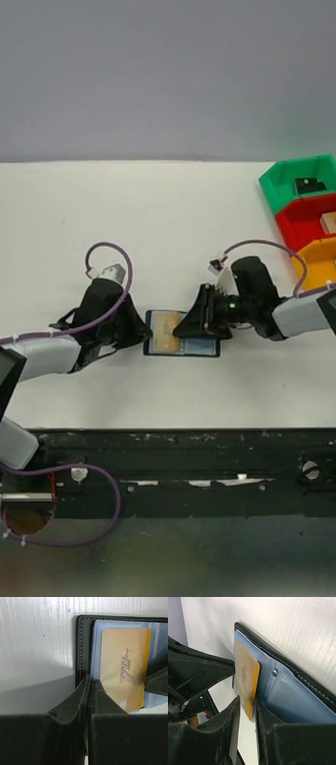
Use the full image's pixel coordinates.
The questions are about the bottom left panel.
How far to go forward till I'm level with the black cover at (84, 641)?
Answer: 2.1 centimetres
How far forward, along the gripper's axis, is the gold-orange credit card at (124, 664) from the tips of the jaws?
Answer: 2.0 centimetres
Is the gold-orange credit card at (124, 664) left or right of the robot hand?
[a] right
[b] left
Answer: [a]
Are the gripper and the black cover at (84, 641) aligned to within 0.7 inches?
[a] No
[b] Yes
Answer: [a]
